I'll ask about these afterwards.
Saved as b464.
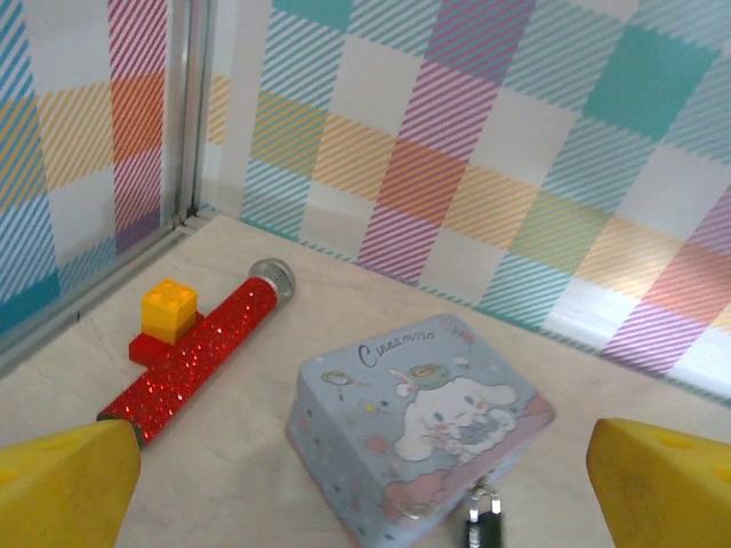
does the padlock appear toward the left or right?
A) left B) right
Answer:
B
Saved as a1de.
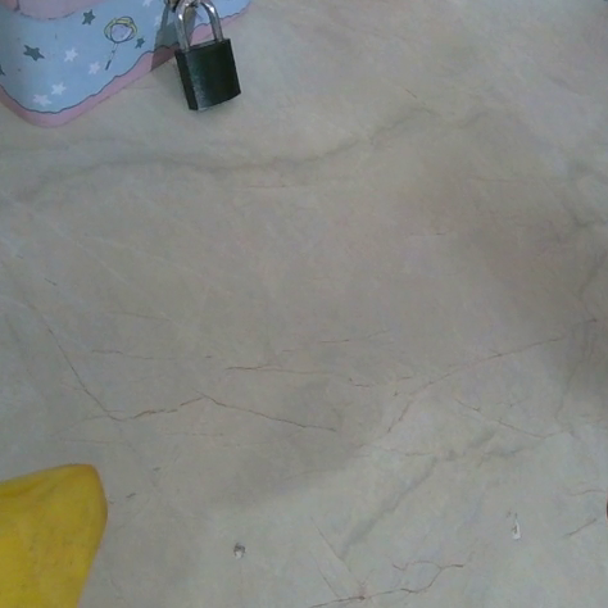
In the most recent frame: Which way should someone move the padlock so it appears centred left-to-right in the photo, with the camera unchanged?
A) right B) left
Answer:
A
